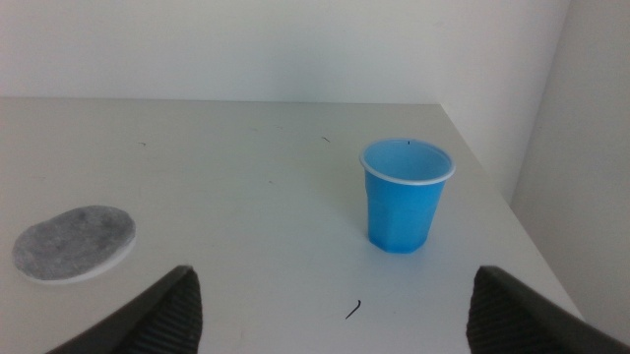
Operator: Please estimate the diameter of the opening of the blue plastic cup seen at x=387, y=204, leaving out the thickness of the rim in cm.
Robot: Approximately 6 cm.
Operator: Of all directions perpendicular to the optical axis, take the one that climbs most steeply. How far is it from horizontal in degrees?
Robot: Approximately 59 degrees.
